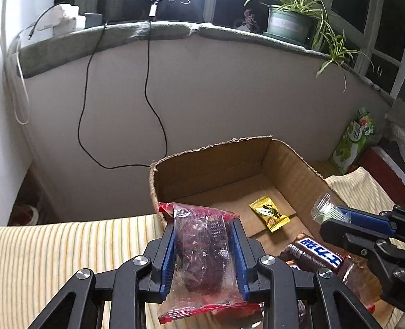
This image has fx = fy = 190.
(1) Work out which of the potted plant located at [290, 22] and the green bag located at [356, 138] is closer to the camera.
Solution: From the camera's viewpoint, the closer of the potted plant located at [290, 22] and the green bag located at [356, 138] is the potted plant.
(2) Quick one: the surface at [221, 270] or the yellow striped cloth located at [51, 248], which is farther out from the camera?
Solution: Checking the yellow striped cloth located at [51, 248] against the surface at [221, 270], the farther from the camera turns out to be the yellow striped cloth located at [51, 248].
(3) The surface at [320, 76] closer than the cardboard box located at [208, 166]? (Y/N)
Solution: N
